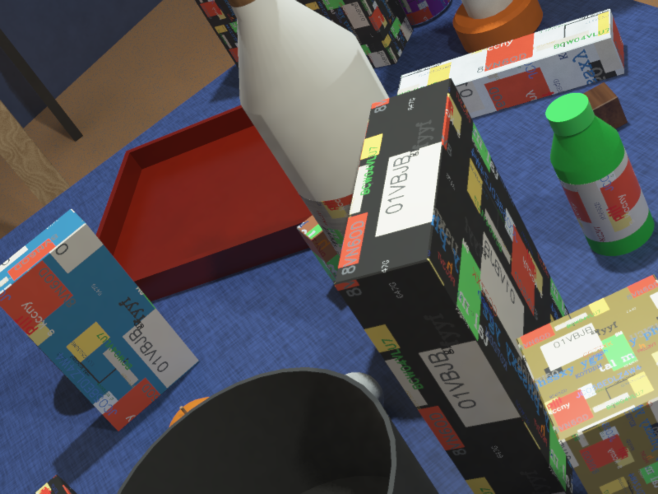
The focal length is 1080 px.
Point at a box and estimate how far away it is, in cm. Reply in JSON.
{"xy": [92, 319], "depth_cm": 87.4}
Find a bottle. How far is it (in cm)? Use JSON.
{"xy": [597, 178], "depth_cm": 74.8}
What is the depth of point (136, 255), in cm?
111.4
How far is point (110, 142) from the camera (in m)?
3.384
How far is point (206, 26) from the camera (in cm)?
369.5
